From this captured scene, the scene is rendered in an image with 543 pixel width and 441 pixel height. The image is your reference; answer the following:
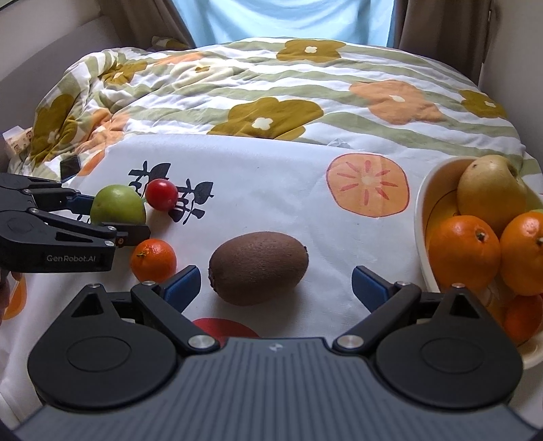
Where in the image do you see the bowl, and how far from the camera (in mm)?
[423,217], 160 mm

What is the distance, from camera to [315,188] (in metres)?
0.228

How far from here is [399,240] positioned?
0.187 m

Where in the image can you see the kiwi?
(258, 266)

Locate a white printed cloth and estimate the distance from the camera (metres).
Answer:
(271, 189), 0.231 metres

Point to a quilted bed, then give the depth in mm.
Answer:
(305,84), 709 mm

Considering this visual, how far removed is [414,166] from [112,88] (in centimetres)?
109.6

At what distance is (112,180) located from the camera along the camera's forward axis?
26.2 cm

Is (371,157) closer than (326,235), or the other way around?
(326,235)

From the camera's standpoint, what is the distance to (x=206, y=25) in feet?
3.962

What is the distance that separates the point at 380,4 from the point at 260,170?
1403 millimetres

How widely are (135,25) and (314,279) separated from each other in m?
1.794

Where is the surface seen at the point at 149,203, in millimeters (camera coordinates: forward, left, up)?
(213, 115, 6)

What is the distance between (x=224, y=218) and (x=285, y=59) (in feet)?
2.916

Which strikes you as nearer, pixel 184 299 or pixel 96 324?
pixel 96 324

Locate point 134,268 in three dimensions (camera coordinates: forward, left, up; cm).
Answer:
(16.7, 10.6, -4.5)

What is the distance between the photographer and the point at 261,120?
24.30 inches

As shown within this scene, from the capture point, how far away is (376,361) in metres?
0.049

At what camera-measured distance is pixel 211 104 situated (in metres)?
0.713

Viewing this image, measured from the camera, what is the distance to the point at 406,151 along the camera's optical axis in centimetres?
51.4

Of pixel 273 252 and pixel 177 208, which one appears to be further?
pixel 177 208
